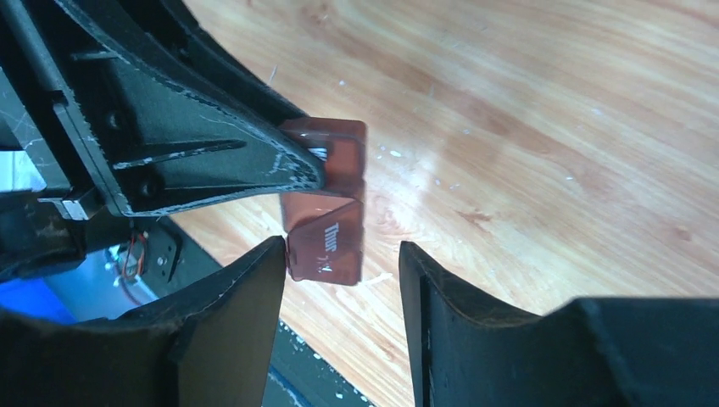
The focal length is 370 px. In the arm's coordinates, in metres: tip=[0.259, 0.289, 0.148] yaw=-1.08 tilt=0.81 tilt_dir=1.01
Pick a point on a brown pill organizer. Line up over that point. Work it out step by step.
Brown pill organizer: pixel (323, 214)
Going straight down, the gripper lands at: (367, 231)
Error right in the image ≈ -0.017 m
Error up in the image ≈ 0.009 m
Image right, in the arm's axes = (cos(yaw), sin(yaw)) = (cos(-1.08), sin(-1.08)) = (0.471, -0.882)
Image up, in the arm's axes = (-sin(yaw), cos(yaw)) = (0.882, 0.471)
Move = error right · image right + error up · image up = -0.017 · (0.471, -0.882) + 0.009 · (0.882, 0.471) = (0.000, 0.019) m
New position = tip + move = (0.259, 0.289) + (0.000, 0.019) = (0.259, 0.308) m
Length of the move = √(0.000² + 0.019²) = 0.019 m
Already lined up (within 0.02 m)? 0.019 < 0.02, so yes
